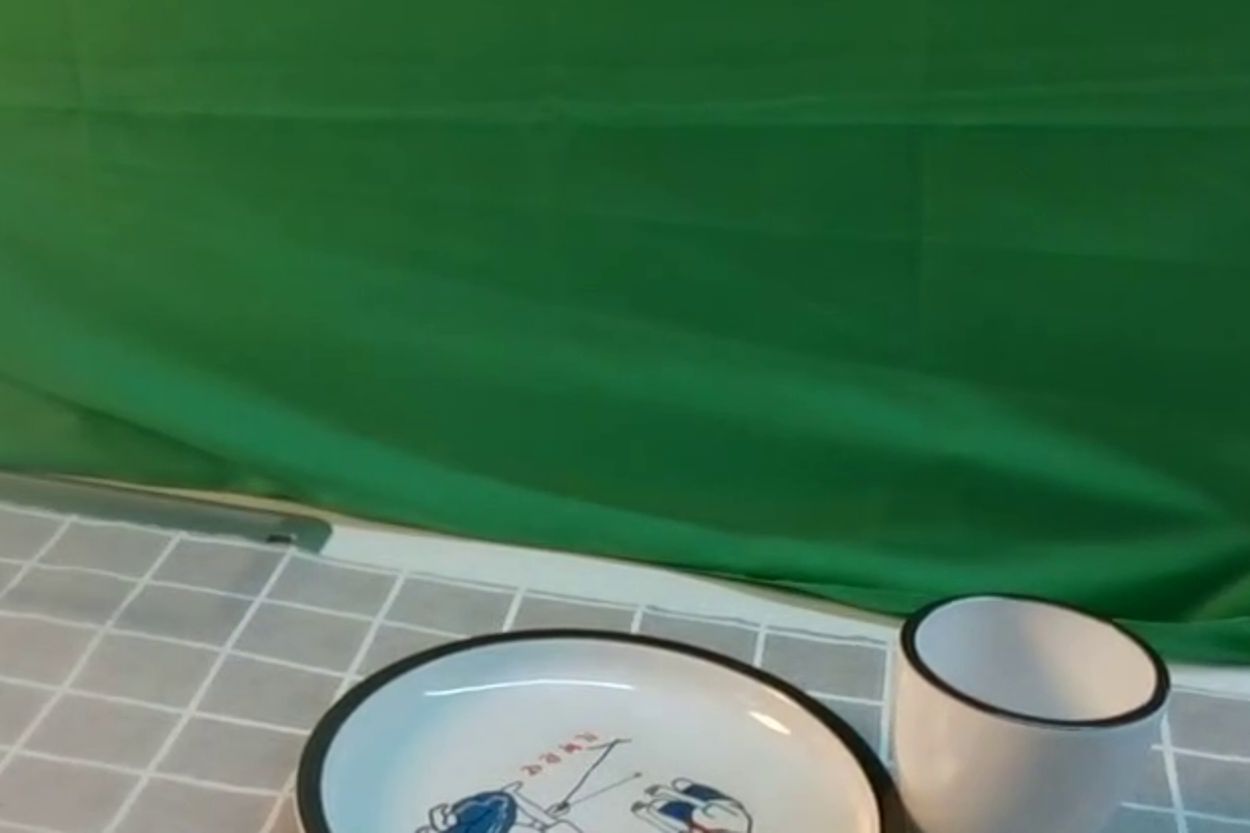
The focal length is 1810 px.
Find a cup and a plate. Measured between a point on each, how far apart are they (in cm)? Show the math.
Cup: pixel (1030, 699), depth ≈ 56.3 cm
Plate: pixel (593, 815), depth ≈ 59.0 cm
Gap across the image ≈ 13.9 cm
Depth gap = 59.0 − 56.3 = 2.7 cm
Straight-line distance = √(gap across the image² + depth gap²) = √(13.9² + 2.7²) = 14.2 cm
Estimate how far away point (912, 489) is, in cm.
71.6
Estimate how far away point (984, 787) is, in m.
0.536
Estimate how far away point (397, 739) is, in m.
0.611
